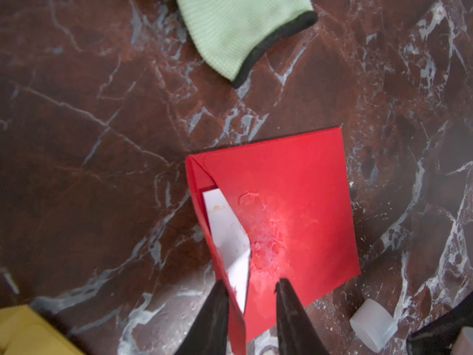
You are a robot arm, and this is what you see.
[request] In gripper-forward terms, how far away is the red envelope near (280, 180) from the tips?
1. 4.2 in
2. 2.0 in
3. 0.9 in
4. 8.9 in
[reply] 2
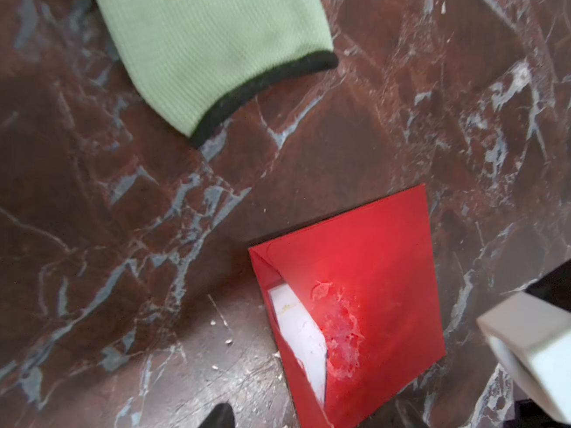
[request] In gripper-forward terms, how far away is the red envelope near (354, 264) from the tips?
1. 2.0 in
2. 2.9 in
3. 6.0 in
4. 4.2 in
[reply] 2
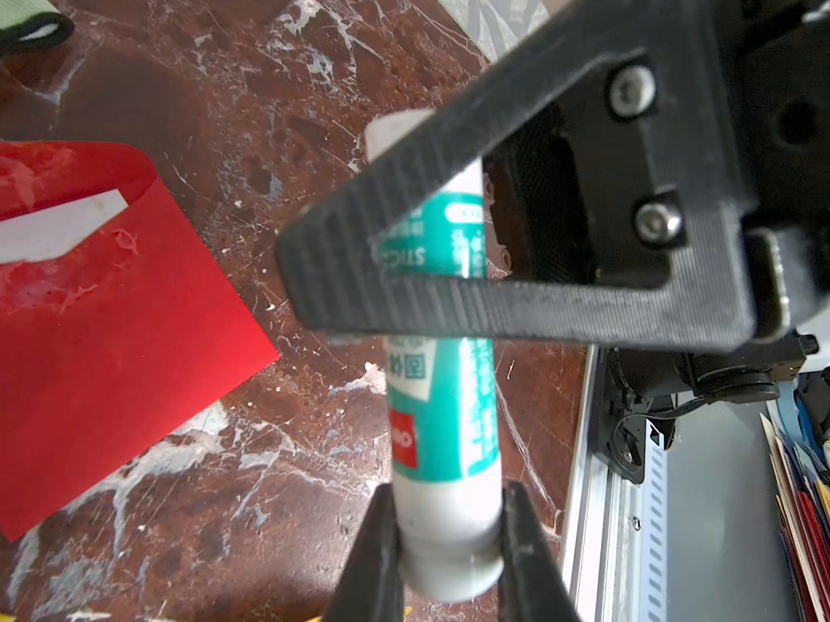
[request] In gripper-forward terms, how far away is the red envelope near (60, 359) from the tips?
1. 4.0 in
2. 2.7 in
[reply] 2
